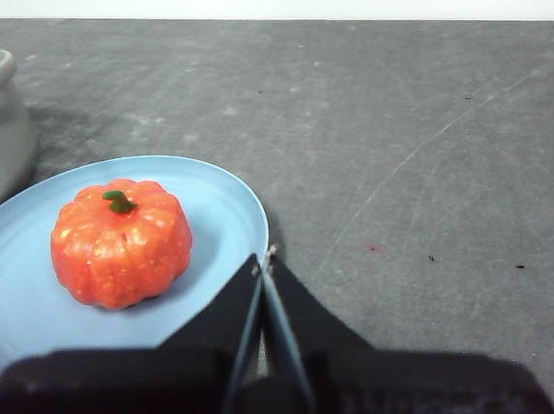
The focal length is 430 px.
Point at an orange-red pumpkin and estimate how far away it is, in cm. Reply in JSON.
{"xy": [122, 241], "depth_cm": 23.5}
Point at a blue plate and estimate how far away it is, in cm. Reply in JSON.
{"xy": [4, 279], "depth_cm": 28.5}
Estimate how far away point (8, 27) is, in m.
0.791
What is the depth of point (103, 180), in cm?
35.0
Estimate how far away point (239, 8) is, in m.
0.751
